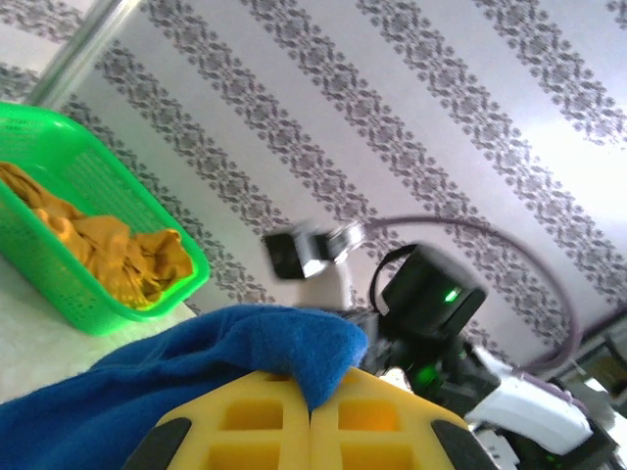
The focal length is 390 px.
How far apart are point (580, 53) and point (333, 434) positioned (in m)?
0.77

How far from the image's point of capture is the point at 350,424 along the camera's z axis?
0.07 metres

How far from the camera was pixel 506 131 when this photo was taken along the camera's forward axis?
0.65 m

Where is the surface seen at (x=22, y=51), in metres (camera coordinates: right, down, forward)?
(-0.454, -0.298, 0.607)

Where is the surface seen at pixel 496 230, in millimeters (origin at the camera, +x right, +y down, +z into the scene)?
(343, -14, 696)

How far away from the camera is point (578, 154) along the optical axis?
650mm

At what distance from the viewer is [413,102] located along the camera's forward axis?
0.66m

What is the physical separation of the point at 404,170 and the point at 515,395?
41.4 cm

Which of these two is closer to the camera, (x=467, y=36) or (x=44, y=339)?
(x=44, y=339)

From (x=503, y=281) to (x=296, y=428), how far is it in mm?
756

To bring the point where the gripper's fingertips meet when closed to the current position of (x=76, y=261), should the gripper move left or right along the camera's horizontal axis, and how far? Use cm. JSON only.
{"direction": "left", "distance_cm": 26.7}

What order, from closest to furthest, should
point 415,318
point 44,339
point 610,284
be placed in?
point 415,318
point 44,339
point 610,284

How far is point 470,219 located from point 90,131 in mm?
730

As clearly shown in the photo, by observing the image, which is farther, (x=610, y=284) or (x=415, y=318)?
(x=610, y=284)

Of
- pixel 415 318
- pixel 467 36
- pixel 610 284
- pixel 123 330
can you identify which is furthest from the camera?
pixel 610 284

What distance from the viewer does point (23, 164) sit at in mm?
615

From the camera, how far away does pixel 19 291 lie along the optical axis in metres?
0.47

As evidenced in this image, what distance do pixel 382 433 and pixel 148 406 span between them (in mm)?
60

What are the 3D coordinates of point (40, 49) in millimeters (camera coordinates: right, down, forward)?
(-440, -312, 630)

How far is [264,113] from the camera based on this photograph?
68.8cm

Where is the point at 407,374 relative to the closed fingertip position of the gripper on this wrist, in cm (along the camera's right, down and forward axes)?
(8.8, 8.6, 24.6)

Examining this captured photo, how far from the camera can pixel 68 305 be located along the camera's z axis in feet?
1.57

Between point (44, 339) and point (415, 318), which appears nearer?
point (415, 318)

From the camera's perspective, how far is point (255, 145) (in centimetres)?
70.4

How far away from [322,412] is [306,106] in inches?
26.18

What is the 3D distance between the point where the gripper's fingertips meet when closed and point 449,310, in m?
0.24

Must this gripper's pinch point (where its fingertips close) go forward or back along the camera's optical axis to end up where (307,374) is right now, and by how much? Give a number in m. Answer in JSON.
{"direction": "back", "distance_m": 0.020}
